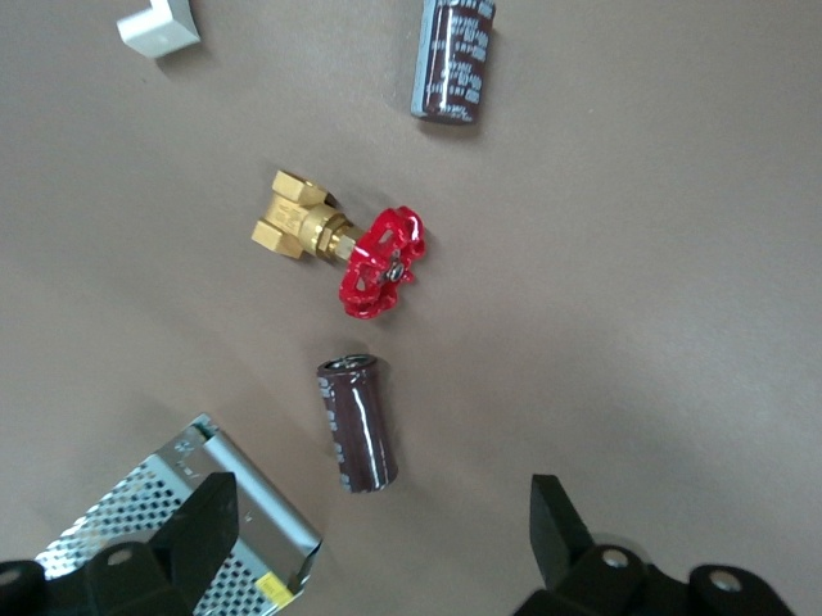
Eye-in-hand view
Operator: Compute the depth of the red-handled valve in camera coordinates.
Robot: 8.5 in.
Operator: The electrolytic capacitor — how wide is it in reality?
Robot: 1.0 in.
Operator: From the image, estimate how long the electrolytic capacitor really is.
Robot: 2.6 in.
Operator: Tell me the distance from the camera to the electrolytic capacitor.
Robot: 9.1 in.
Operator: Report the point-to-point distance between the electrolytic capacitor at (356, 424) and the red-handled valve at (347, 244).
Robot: 3.3 in.
